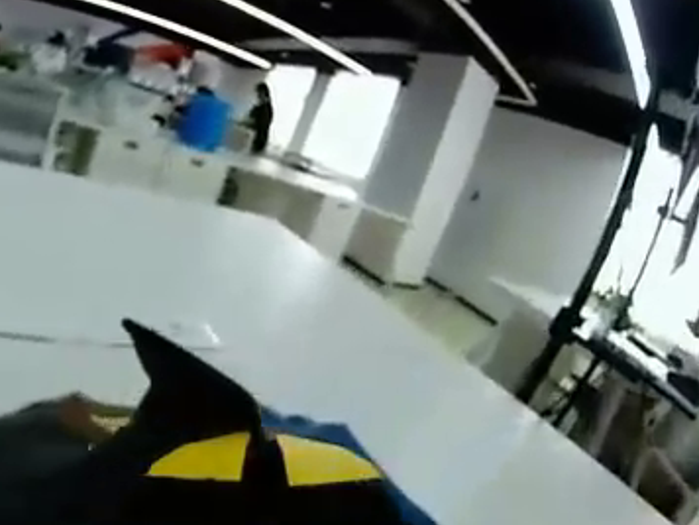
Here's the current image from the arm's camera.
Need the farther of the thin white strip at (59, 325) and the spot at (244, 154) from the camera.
spot at (244, 154)
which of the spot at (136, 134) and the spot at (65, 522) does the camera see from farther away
spot at (136, 134)
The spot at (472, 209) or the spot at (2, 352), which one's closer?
spot at (2, 352)
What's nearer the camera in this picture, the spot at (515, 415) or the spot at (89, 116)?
spot at (515, 415)
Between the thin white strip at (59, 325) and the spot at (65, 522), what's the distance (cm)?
20.3
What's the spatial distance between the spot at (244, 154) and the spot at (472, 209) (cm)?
293.5
